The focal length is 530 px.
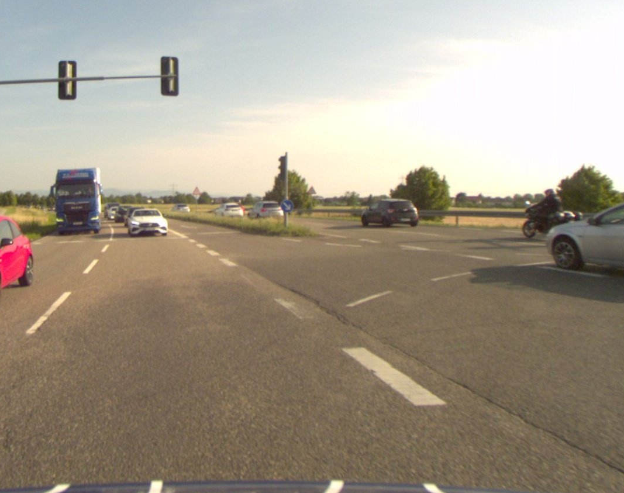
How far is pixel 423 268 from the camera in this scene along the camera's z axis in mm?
13256

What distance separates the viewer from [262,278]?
463 inches

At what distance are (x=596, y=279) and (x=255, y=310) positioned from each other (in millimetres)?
6782

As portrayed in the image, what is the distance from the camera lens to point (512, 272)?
42.2 ft

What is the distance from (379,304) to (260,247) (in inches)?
418

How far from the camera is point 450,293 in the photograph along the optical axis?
10.0m

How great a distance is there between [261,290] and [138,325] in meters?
3.29

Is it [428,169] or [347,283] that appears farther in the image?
[428,169]

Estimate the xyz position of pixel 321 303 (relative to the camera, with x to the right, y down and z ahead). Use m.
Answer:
(0.05, 0.91, 9.01)

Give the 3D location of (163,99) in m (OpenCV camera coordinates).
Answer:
(-5.59, -5.57, 19.22)

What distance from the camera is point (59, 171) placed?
29327mm

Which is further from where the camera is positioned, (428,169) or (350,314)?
(428,169)

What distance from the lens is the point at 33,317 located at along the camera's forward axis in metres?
7.47

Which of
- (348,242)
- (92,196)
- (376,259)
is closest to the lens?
(376,259)

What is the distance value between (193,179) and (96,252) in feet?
99.3

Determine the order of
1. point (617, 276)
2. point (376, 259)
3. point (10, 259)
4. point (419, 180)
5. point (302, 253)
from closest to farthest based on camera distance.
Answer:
point (10, 259) < point (617, 276) < point (376, 259) < point (302, 253) < point (419, 180)

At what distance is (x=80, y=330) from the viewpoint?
266 inches

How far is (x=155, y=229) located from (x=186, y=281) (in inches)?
581

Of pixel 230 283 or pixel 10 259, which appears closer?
pixel 10 259

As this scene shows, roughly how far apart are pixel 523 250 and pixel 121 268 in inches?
451

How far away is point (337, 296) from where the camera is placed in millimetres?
9624

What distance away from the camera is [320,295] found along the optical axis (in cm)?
972

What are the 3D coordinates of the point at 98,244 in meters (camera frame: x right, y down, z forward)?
(-9.00, 0.00, 21.15)
